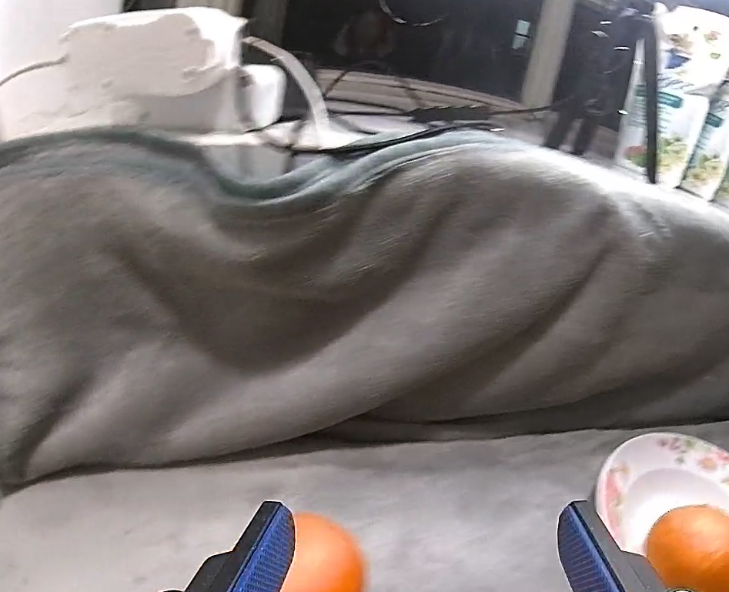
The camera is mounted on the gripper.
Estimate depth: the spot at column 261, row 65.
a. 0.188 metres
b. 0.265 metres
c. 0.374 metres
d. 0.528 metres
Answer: b. 0.265 metres
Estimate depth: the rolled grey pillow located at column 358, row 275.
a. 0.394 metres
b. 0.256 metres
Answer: b. 0.256 metres
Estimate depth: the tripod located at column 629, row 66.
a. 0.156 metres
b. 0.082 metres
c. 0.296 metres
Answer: c. 0.296 metres
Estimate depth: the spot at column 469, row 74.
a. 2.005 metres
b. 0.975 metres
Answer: b. 0.975 metres
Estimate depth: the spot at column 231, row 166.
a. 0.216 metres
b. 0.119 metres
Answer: a. 0.216 metres
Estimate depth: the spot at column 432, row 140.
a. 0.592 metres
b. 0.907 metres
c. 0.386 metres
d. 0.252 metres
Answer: d. 0.252 metres
